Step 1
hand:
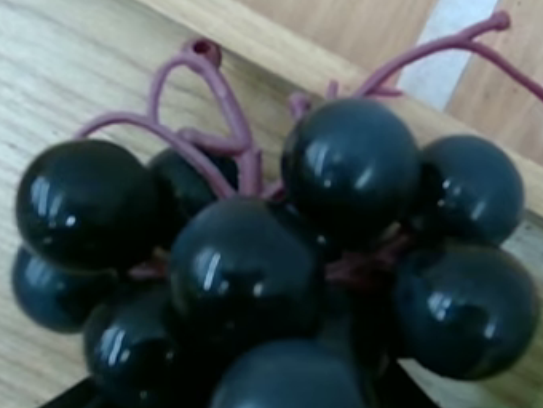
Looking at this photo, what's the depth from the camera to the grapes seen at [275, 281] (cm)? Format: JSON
{"estimate_cm": 7.7}

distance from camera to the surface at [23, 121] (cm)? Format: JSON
{"estimate_cm": 12.9}

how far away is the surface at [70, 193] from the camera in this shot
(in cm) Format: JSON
{"estimate_cm": 8.0}

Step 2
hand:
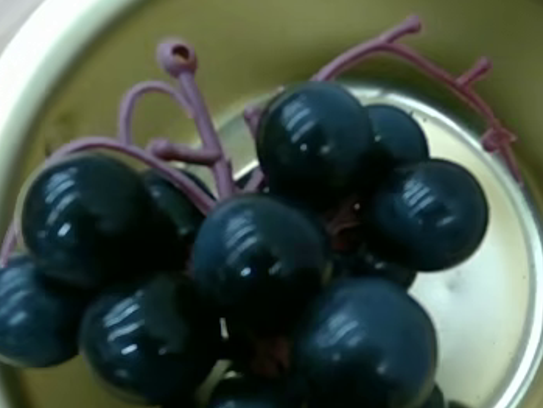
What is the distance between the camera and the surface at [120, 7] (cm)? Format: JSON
{"estimate_cm": 13.2}

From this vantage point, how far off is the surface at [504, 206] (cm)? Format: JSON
{"estimate_cm": 18.0}

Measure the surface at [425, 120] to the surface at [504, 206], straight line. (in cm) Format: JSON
{"estimate_cm": 3.7}

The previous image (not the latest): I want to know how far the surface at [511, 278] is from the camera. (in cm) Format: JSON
{"estimate_cm": 7.8}

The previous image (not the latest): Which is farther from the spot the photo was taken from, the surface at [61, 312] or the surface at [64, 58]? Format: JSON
{"estimate": "surface at [64, 58]"}

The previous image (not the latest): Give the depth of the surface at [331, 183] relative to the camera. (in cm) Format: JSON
{"estimate_cm": 8.1}

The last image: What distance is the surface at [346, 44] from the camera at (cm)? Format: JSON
{"estimate_cm": 16.6}

